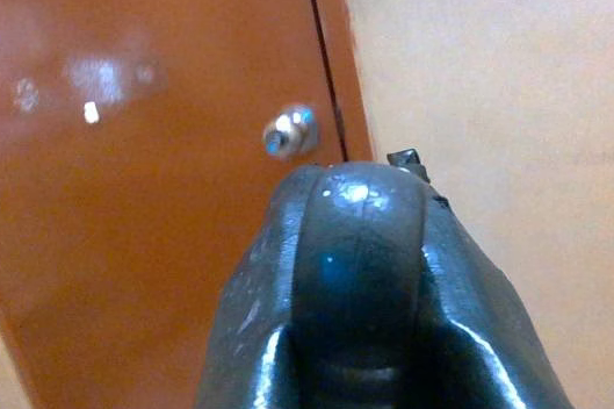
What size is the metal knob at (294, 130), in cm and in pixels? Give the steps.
Physical size ≈ 6.8 cm
Edge pixels: (262, 139), (316, 124)
Apparent size = √((316 - 262)² + (139 - 124)²) = 56 px
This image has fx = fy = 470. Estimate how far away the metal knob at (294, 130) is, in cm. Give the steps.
Distance = focal length · physical size / apparent size = 470 · 6.8 / 56 = 57.1 cm
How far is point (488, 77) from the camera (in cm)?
47.5
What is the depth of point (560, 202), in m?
0.48
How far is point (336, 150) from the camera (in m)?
0.56
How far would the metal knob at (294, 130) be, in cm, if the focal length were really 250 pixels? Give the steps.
Distance = focal length · physical size / apparent size = 250 · 6.8 / 56 = 30.4 cm
